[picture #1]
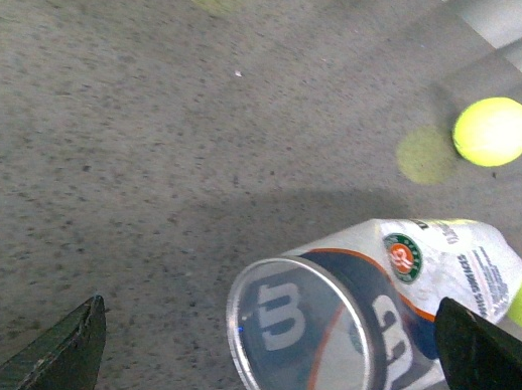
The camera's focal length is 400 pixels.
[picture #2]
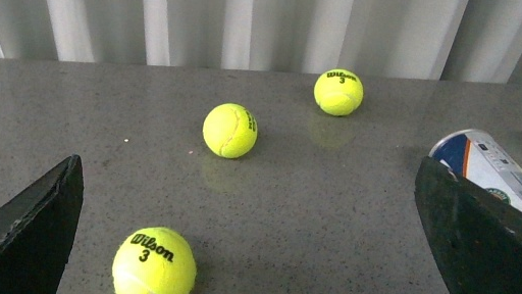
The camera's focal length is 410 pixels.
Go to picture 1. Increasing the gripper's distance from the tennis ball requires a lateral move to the left.
